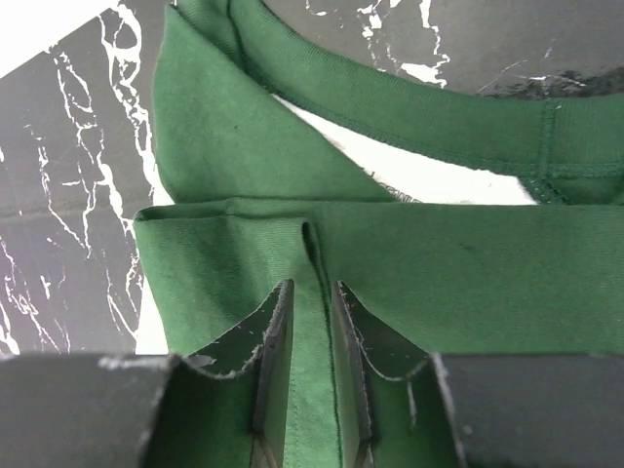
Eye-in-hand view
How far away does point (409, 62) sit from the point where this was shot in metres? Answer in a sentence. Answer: The distance between the lens and point (409, 62) is 0.135 meters.
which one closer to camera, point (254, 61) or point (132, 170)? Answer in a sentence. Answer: Of point (132, 170) and point (254, 61), the one nearer the lens is point (254, 61).
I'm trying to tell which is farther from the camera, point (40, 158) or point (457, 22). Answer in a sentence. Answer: Of the pair point (40, 158) and point (457, 22), the one farther out is point (40, 158).
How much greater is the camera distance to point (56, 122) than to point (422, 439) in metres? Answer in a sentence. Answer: The difference in camera distance, point (56, 122) minus point (422, 439), is 0.184 meters.
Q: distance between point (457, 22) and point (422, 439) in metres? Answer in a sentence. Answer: Measured point to point, point (457, 22) and point (422, 439) are 0.134 meters apart.
